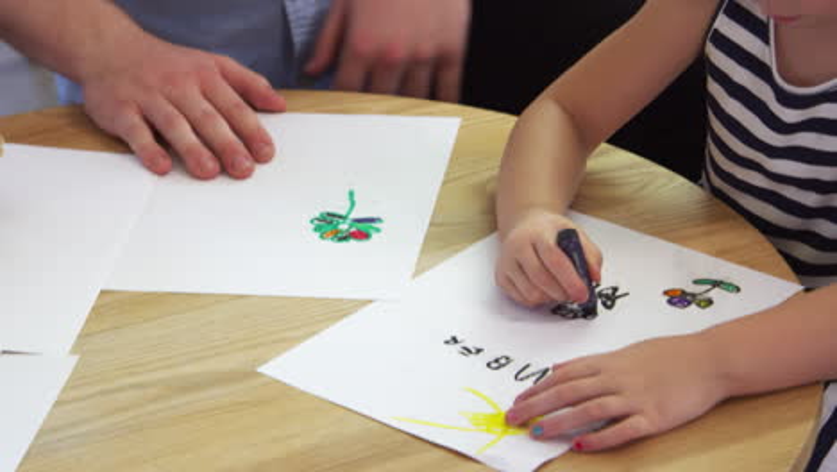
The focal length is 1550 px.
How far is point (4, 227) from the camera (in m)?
1.22
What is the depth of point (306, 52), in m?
1.61
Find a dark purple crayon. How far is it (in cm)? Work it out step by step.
Location: (580, 267)
Edge pixels: (566, 229), (594, 317)
Span in the image = √((594 − 566)² + (317 − 229)²) = 92 px
True span ≈ 6.6 cm
Depth = focal length × true span ÷ span in the image = 1550 × 6.6 ÷ 92 = 111.2 cm
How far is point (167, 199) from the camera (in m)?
1.26
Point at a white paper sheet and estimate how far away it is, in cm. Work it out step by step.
Location: (287, 206)
Edge pixels: (111, 278), (444, 167)
Span in the image = √((444 − 111)² + (278 − 167)²) = 351 px
True span ≈ 27.8 cm
Depth = focal length × true span ÷ span in the image = 1550 × 27.8 ÷ 351 = 122.8 cm
